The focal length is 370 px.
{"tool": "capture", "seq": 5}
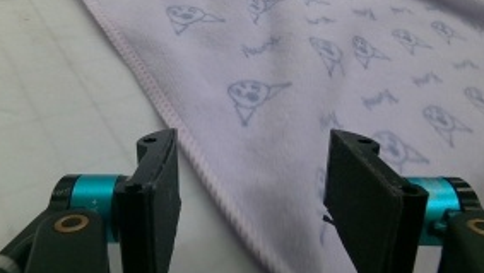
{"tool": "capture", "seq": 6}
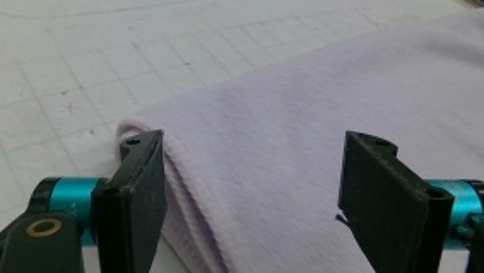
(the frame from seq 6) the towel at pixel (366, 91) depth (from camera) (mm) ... 237
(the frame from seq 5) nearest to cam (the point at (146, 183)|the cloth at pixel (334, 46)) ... point at (146, 183)
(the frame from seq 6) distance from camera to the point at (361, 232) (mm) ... 92
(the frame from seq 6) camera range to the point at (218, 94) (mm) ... 185
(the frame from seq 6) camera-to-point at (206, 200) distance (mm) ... 120
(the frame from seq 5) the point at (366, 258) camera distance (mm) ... 80
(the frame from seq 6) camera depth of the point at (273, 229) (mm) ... 138
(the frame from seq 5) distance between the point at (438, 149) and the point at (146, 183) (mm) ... 162
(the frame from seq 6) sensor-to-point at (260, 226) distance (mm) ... 136
